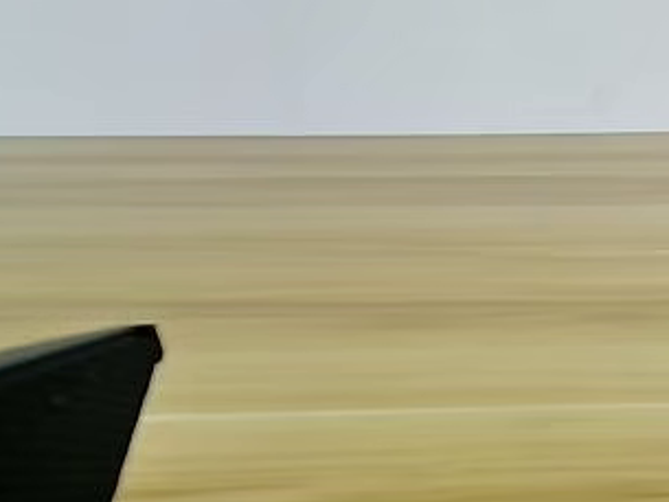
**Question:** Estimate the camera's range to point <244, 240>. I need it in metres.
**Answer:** 0.442 metres

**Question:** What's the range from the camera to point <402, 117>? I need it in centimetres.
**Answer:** 64.3 centimetres

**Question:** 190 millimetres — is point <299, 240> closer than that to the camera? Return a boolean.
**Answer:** False

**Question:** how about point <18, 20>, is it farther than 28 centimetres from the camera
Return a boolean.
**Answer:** True

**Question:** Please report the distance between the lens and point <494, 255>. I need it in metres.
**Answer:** 0.394 metres

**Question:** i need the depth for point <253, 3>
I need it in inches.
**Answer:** 24.5 inches

